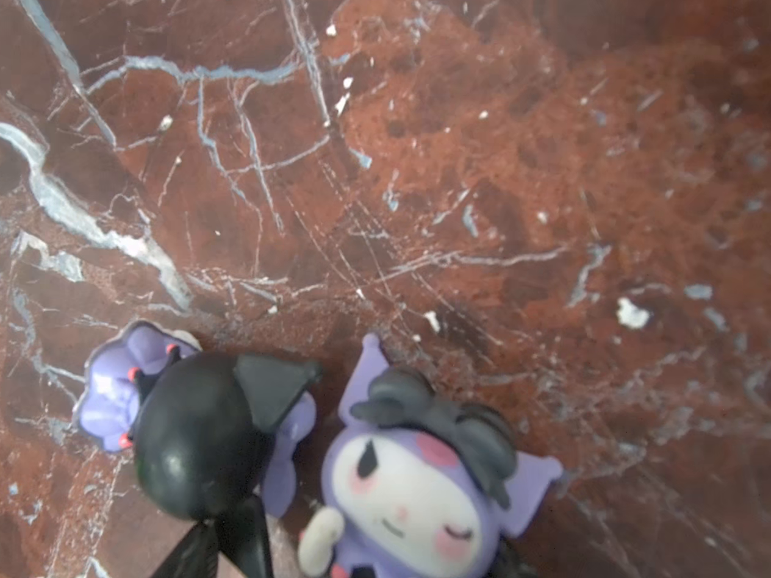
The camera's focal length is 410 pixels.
Is it true or false that the white-faced purple toy at [405, 509] lies on the side of the black-headed toy at [198, 445] opposite the left?
Answer: true
Which direction, right or left, should a viewer glance to move from the white-faced purple toy at [405, 509] over to the black-headed toy at [198, 445] in this picture?
Answer: left
